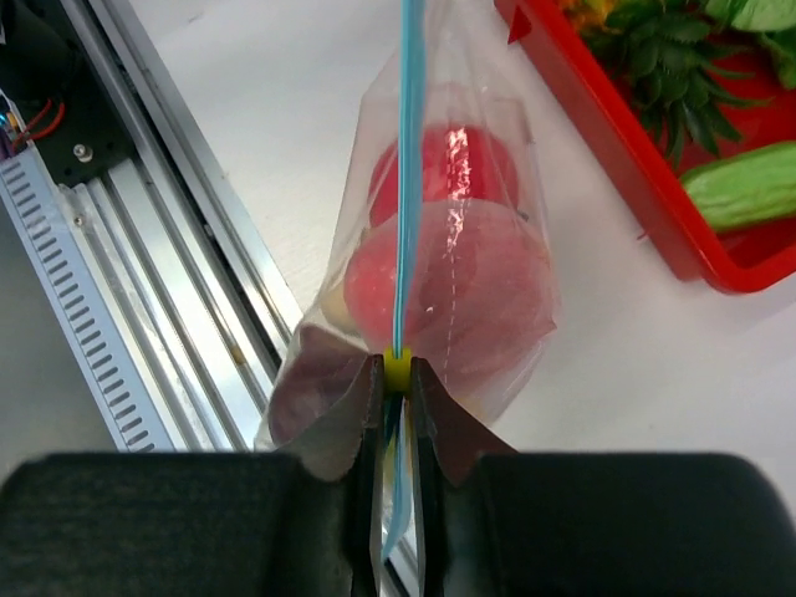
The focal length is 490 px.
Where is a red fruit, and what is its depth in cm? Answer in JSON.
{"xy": [468, 164], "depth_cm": 20.1}
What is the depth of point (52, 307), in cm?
38.5
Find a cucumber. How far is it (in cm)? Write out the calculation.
Location: (744, 189)
Edge pixels: (736, 156), (753, 223)
Span in the image = √((753 - 736)² + (223 - 156)²) = 69 px
True span ≈ 4.4 cm
Depth = focal length × true span / span in the image = 490 × 4.4 / 69 = 31.2 cm
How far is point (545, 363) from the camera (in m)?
0.34
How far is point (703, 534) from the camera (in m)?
0.03
